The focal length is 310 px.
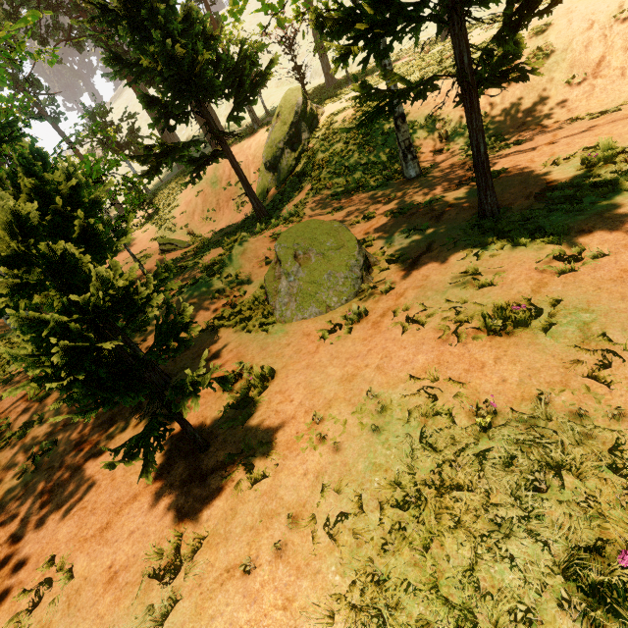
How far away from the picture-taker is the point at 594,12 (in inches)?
458

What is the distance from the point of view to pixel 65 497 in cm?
512

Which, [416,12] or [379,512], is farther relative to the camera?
[416,12]

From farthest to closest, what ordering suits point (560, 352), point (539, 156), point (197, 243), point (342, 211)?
point (197, 243), point (342, 211), point (539, 156), point (560, 352)

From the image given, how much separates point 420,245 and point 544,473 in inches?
220

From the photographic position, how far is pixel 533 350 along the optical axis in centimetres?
373

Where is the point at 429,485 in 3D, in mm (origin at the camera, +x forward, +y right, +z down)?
(2939, 1079, 1603)

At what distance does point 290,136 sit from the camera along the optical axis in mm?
18344

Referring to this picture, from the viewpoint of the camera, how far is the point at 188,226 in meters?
23.5

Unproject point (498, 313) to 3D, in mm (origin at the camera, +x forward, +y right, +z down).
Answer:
(4211, 2481, -7)

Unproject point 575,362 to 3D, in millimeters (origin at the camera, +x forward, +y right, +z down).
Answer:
(3371, 2807, 521)

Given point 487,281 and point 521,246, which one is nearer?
point 487,281

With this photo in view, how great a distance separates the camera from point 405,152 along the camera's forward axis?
1156 centimetres

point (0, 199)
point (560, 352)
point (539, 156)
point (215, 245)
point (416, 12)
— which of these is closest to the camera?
point (0, 199)

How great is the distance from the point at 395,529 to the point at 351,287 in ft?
15.0

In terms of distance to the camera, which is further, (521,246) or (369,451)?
(521,246)

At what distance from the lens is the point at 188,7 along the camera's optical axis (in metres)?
14.4

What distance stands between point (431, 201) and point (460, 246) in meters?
3.08

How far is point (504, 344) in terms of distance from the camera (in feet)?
13.0

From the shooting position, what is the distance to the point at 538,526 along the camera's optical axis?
2418 mm

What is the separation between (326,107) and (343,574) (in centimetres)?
2291

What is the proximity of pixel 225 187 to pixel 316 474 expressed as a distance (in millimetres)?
23085

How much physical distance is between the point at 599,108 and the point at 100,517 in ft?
54.9
